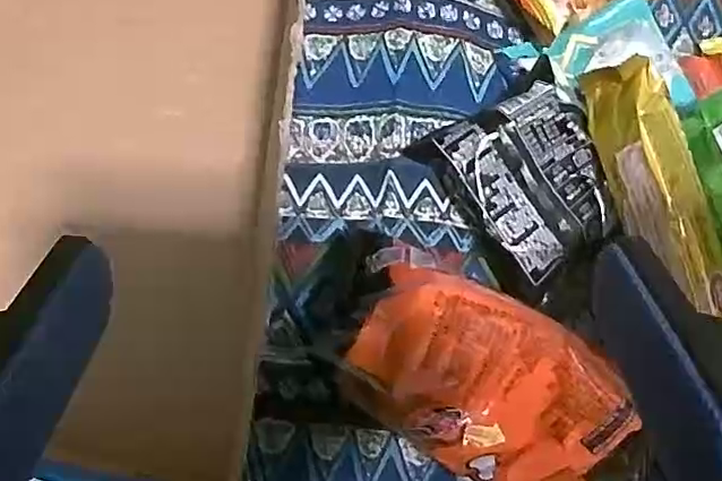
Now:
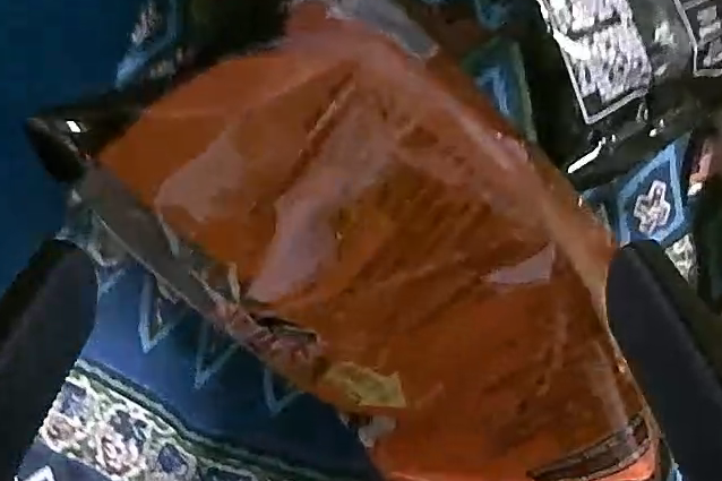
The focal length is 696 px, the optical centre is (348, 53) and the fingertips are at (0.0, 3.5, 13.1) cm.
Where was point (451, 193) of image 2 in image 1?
[506, 328]
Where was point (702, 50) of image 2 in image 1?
[587, 227]
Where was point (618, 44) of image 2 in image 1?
[540, 239]
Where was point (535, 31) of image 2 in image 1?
[491, 246]
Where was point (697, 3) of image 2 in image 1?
[578, 203]
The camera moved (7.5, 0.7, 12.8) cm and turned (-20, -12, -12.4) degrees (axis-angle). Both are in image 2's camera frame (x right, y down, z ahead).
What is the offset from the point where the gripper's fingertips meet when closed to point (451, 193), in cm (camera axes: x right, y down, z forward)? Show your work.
In image 1: (506, 328)
Lens distortion: large, but it has little effect on this depth
Without the rotation = (506, 328) rotated by (20, 12, 12.4) degrees = (612, 123)
Shift in x = 612 - 451 = 161 px
Pixels from centre = 612 - 348 = 264 px
Depth = (focal length × move right - pixels from centre × move ahead) / shift = (696 × 7.5 - 264 × 12.8) / 161 = (5220 - 3379.2) / 161 = 1840.8 / 161 = 11.4 cm
Right of the camera = (x - centre x) × depth / focal length = (451 - 348) × 11.4 / 696 = 1.7 cm
Down from the camera = (y - centre y) × depth / focal length = (193 - 53) × 11.4 / 696 = 2.3 cm
From the fingertips = (right, down, depth) - fingertips = (1.7, 2.3, 11.4) - (0.0, 3.5, 13.1) = (1.7, -1.2, -1.7) cm
Between the fingers? maybe
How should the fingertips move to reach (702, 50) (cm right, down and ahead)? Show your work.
In image 1: (587, 227)
Lens distortion: too large to triangulate
Estimated depth ≈ 17.1 cm
Right of the camera ≈ 9.6 cm
Down from the camera ≈ -0.1 cm
From the fingertips = (right, down, depth) - fingertips = (9.6, -0.1, 17.1) - (0.0, 3.5, 13.1) = (9.6, -3.6, 4.0) cm
Between the fingers? no
